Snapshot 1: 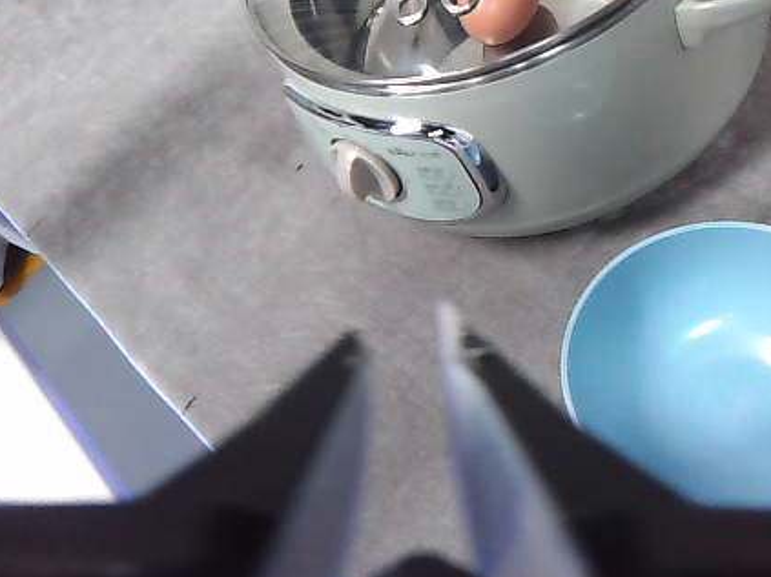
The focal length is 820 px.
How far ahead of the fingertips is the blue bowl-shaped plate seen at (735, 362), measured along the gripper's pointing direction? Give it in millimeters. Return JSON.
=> {"value_mm": 181}
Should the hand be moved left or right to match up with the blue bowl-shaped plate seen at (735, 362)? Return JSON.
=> {"value": "right"}
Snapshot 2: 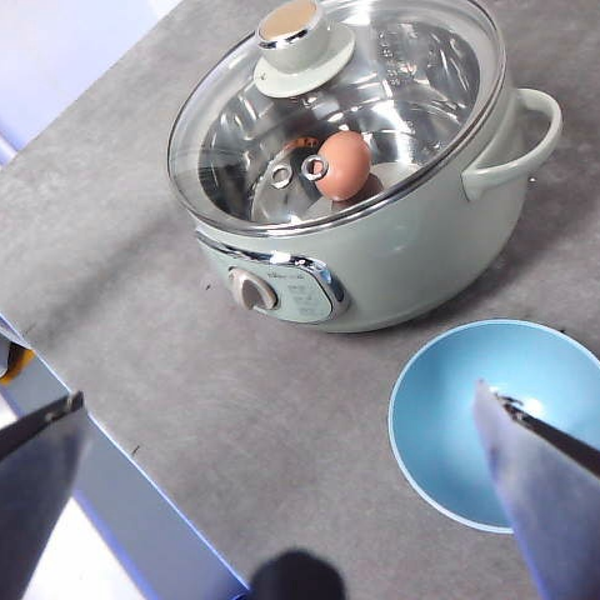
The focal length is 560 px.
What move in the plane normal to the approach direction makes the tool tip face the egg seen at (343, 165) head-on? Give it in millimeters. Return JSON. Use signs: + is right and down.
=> {"right_mm": 42, "down_mm": -14}
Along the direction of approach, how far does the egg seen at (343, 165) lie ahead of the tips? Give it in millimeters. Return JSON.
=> {"value_mm": 305}
